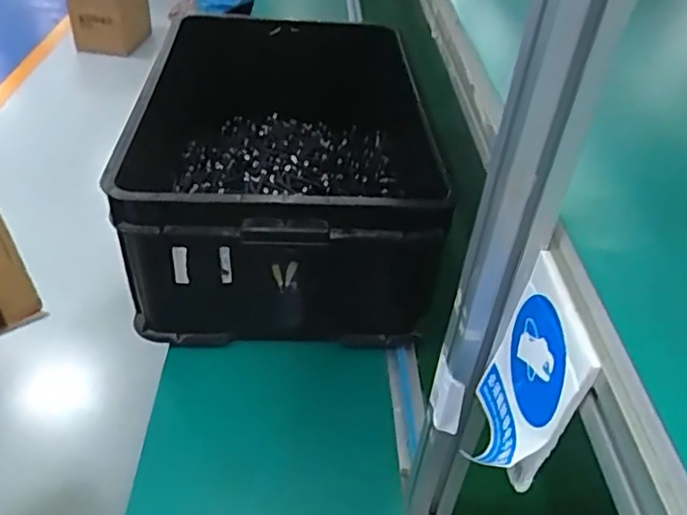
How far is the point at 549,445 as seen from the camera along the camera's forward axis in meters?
0.375

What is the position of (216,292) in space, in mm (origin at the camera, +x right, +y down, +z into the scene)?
(-170, 47, 823)

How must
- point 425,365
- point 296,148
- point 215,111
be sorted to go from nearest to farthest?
1. point 425,365
2. point 296,148
3. point 215,111

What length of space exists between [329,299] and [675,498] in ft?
1.968

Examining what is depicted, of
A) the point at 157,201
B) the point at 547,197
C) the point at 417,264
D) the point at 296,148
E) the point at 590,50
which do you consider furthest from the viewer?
the point at 296,148

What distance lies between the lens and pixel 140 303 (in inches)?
33.30

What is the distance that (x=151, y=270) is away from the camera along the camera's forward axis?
80.0 centimetres

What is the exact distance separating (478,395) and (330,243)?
1.069ft

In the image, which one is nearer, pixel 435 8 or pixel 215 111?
pixel 435 8

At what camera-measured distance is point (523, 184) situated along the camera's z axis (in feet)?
1.251

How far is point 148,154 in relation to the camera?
118.8 centimetres

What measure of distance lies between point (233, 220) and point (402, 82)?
616 mm

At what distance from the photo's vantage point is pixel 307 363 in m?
0.863

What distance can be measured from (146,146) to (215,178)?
0.208 m

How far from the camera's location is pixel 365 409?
82.9cm

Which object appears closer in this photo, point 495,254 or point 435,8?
point 495,254

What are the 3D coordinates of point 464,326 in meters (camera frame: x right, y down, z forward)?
(0.090, 0.051, 0.460)

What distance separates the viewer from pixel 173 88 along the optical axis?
122.9 cm

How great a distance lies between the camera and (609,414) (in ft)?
1.081

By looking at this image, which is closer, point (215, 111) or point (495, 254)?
point (495, 254)

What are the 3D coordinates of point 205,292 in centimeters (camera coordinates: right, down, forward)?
(-18.4, 4.7, 82.3)

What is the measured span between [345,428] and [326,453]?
0.134 ft

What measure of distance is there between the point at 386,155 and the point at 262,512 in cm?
74.7
